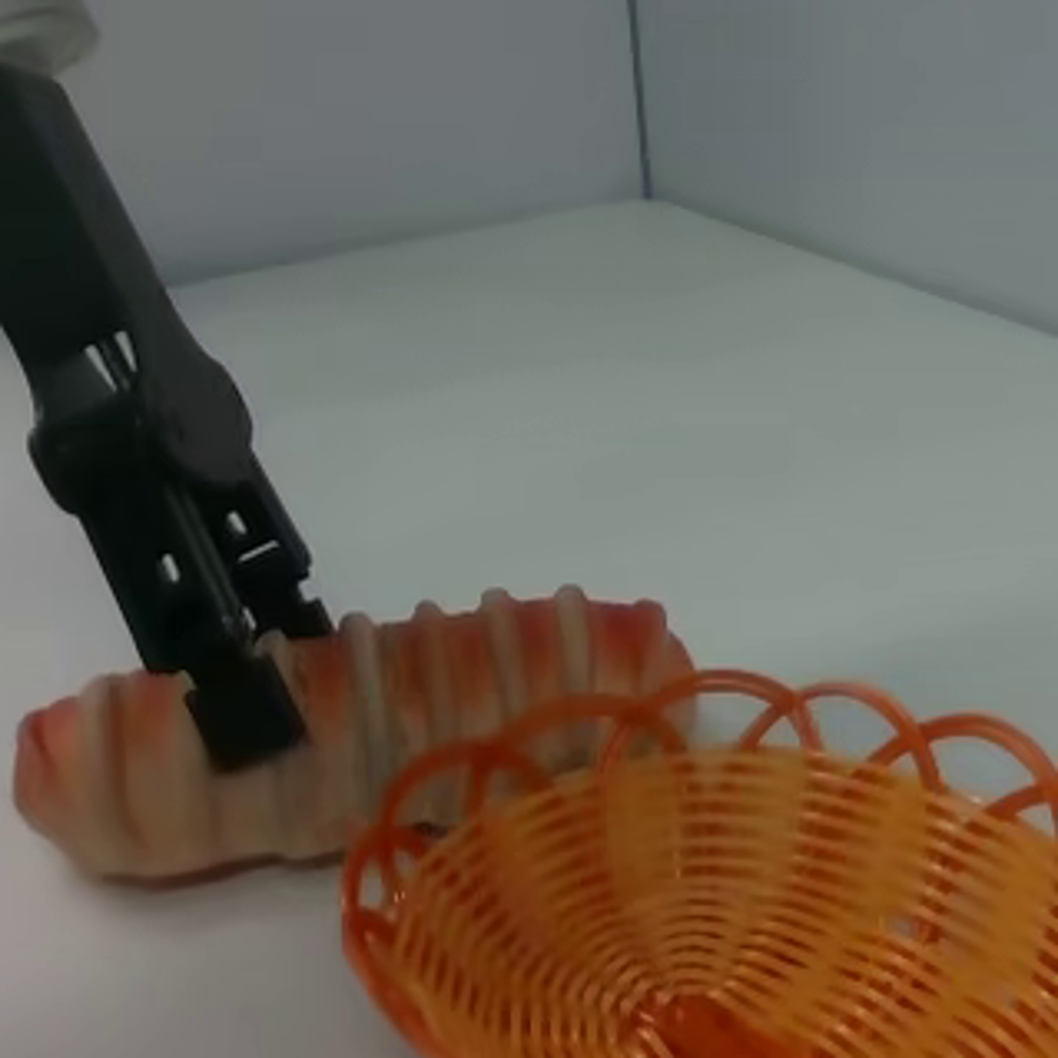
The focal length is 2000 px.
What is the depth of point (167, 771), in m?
0.41
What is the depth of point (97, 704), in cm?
42.4
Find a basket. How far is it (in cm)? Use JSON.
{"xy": [588, 956], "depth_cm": 36.6}
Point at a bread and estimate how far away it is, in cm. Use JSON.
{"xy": [489, 655], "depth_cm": 43.4}
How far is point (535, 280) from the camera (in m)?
0.89
